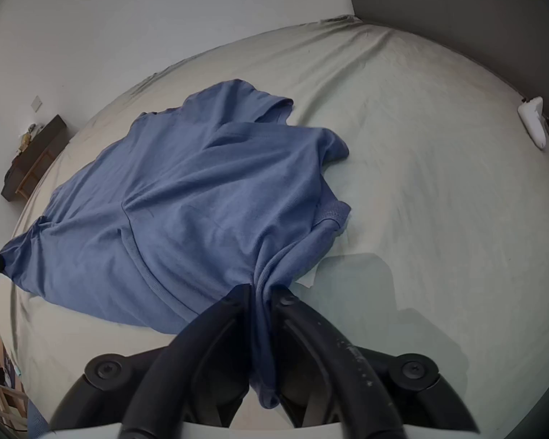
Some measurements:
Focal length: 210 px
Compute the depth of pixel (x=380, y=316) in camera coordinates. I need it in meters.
Its depth is about 0.107 meters.
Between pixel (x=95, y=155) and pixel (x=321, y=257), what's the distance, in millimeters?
Somewhere around 619 millimeters.
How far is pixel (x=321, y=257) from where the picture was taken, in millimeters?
136 millimeters.
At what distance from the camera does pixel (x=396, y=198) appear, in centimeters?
Its depth is about 14.3 centimeters.
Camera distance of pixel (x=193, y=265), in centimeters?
14.9 centimeters from the camera.
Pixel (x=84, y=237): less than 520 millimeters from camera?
yep
